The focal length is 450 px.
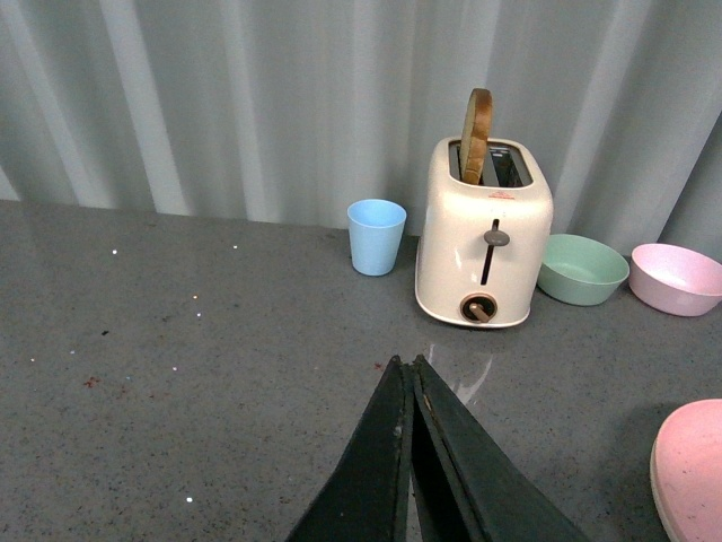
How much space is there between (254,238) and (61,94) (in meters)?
0.338

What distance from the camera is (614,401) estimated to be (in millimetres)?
448

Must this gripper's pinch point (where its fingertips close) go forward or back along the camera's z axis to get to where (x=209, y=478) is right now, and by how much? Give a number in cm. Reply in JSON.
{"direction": "forward", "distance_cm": 26.2}

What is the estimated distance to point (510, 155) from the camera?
0.575m

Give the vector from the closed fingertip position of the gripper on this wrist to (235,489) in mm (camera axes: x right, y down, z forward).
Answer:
(-109, 147, 255)

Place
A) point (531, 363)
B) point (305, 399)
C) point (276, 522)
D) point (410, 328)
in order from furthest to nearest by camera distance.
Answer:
point (410, 328) > point (531, 363) > point (305, 399) > point (276, 522)

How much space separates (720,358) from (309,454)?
18.57 inches

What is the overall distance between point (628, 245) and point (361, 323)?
16.66 inches

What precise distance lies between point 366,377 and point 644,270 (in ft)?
1.465

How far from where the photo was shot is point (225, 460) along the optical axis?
0.378m

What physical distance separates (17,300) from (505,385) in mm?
578

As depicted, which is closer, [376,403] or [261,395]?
[376,403]

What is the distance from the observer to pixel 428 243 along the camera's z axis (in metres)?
0.496

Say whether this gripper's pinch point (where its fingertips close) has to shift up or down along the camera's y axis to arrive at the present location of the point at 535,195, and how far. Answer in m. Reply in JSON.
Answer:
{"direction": "up", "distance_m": 0.104}

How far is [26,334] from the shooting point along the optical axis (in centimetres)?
49.4

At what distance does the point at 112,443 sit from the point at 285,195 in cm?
43.6

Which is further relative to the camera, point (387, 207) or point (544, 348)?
point (387, 207)

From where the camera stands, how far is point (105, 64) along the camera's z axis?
0.635 m

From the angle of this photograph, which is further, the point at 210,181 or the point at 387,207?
the point at 210,181

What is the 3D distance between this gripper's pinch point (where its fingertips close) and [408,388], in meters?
0.017

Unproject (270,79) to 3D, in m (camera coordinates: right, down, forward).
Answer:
(-0.122, -0.268, 0.606)

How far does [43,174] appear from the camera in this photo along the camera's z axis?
0.753 m

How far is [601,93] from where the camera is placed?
556 millimetres

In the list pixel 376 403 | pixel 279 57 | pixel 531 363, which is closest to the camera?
pixel 376 403

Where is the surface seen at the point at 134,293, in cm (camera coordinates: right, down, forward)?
(-28.5, 1.9, 56.5)

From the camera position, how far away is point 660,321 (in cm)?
55.8

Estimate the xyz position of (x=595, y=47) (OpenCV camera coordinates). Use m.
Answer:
(0.278, -0.272, 0.528)
